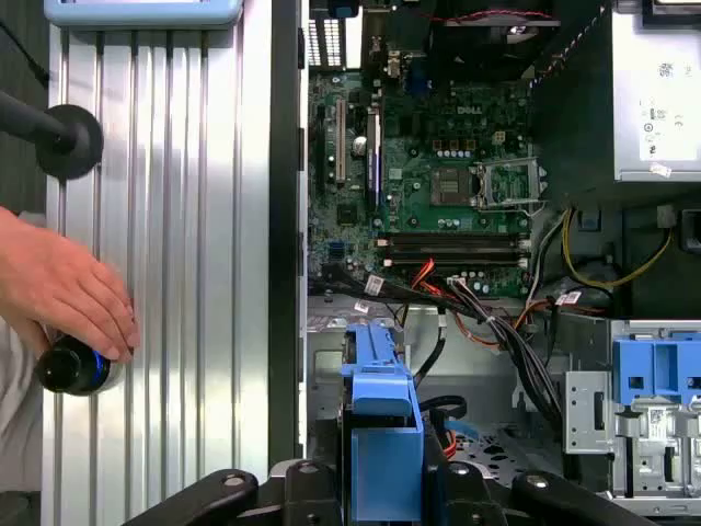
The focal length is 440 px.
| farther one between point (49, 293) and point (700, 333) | Point (49, 293) |
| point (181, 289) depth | 48.1 centimeters |
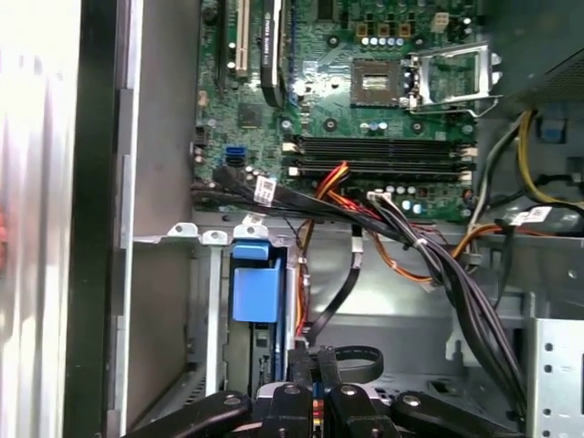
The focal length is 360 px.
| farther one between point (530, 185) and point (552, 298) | Point (530, 185) |
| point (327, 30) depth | 31.8 centimeters |
